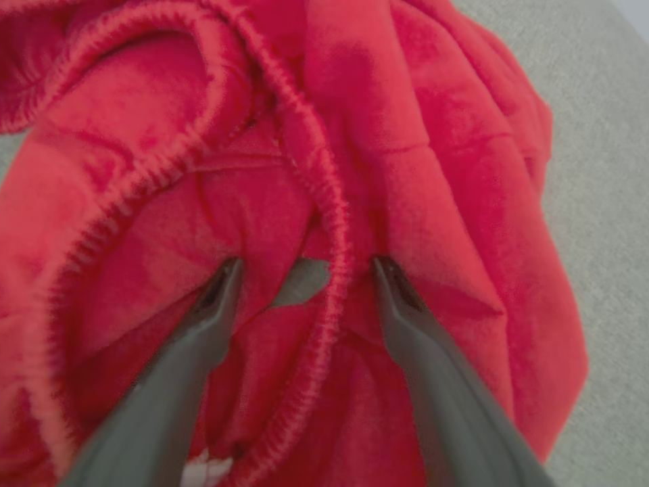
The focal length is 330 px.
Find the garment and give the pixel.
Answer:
(445, 168)

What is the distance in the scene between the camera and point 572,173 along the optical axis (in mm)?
156

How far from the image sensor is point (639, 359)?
0.510 feet

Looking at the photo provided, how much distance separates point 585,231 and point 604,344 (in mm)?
52

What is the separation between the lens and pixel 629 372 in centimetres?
15.2

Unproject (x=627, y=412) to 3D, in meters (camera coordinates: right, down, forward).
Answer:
(0.140, 0.078, 0.148)

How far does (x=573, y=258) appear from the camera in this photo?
14.9 centimetres

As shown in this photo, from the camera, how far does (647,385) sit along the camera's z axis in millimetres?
156

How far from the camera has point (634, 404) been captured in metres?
0.151

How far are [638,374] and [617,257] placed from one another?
0.057 m

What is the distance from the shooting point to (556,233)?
148 millimetres

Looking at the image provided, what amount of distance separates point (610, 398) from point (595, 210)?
0.281ft

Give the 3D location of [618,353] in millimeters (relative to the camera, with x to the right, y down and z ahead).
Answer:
(136, 51, 151)

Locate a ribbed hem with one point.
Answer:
(337, 224)

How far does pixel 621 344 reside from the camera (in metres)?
0.152
